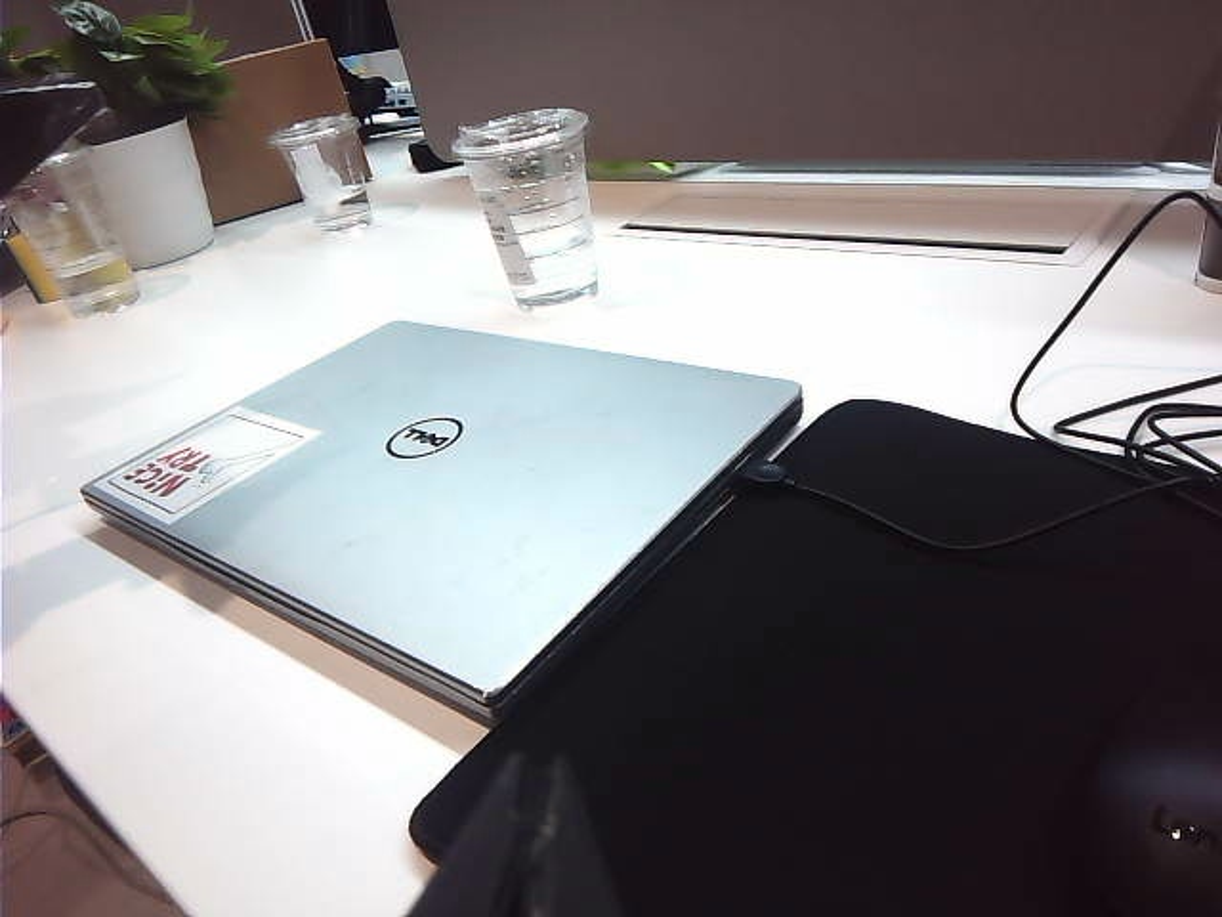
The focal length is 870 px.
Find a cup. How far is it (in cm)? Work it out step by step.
Location: (524, 157)
Opposite edges: (516, 113), (554, 302)
Span in pixels = √((554 − 516)² + (302 − 113)²) = 193 px
True span ≈ 13.5 cm
Depth = focal length × true span / span in pixels = 870 × 13.5 / 193 = 60.9 cm
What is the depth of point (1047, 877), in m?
0.21
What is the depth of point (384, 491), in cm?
40.7
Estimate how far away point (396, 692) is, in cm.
32.0
